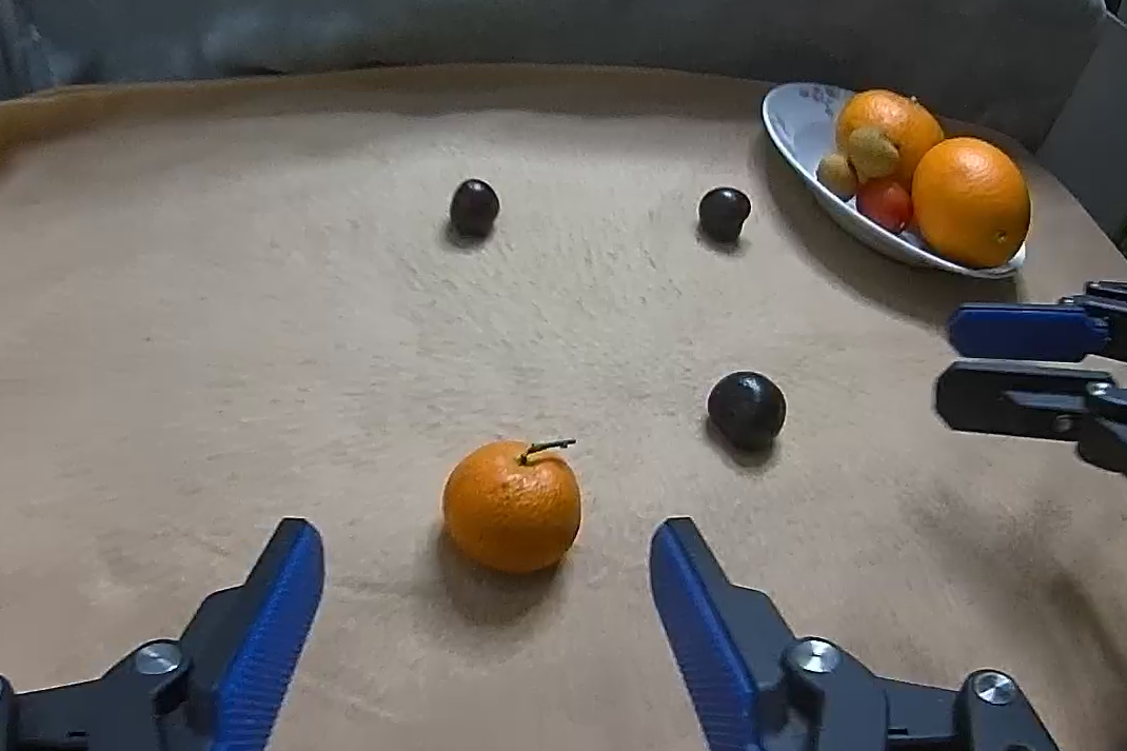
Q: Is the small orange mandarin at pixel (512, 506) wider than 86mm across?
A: No
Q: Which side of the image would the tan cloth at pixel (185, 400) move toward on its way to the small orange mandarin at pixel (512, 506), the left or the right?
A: Right
